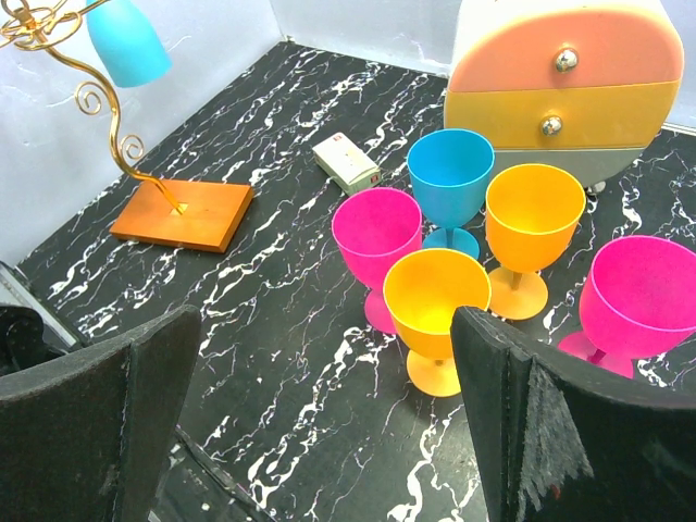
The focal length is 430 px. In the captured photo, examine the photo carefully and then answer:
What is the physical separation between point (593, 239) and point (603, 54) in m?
0.22

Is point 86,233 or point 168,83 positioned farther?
point 168,83

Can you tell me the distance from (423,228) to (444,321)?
20.2 cm

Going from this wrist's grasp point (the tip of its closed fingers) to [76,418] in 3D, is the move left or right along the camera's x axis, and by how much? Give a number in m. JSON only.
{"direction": "left", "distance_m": 0.041}

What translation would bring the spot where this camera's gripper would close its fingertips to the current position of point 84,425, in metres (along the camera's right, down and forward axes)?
(-0.041, 0.013, -0.071)

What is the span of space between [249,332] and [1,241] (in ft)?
1.66

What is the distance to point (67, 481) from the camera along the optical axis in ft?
0.24

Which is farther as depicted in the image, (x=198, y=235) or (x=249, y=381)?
(x=198, y=235)

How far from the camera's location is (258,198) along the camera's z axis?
0.68m

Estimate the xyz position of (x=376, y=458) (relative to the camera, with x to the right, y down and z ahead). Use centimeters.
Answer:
(2.9, 19.7, 43.5)

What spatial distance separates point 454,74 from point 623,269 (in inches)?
10.05

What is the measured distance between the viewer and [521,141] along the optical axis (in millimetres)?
494

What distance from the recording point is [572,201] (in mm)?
383

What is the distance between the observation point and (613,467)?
0.212 ft

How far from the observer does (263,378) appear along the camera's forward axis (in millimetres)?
509

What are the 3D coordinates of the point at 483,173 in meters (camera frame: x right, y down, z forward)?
(0.127, -0.086, 0.402)

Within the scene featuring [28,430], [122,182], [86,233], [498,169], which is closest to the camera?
[28,430]

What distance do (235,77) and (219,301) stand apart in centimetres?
56.1

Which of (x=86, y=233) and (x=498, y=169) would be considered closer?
(x=498, y=169)

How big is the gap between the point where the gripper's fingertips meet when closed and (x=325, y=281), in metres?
0.42

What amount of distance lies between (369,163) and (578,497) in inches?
22.88

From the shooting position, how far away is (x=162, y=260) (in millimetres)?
650

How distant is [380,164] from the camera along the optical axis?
2.208ft

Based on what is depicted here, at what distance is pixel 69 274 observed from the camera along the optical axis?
26.57 inches

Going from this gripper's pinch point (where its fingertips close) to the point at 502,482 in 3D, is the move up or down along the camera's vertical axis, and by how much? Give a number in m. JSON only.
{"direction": "down", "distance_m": 0.037}

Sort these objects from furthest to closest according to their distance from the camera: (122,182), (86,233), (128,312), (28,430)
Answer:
(122,182) → (86,233) → (128,312) → (28,430)

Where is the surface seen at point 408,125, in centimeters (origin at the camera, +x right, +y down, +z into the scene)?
(9.9, -23.2, 71.2)
